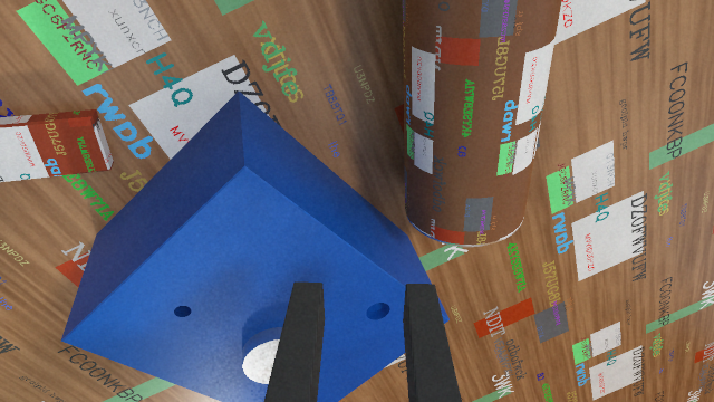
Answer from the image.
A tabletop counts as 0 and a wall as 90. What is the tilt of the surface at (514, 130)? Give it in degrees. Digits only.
10
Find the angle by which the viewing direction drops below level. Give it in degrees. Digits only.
53
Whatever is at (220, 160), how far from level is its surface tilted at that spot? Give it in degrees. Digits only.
90
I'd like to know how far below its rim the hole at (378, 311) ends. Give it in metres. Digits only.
0.005
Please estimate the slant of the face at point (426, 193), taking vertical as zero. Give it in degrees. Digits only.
30
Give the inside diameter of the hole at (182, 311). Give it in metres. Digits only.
0.006
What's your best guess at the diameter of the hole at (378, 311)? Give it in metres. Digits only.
0.010
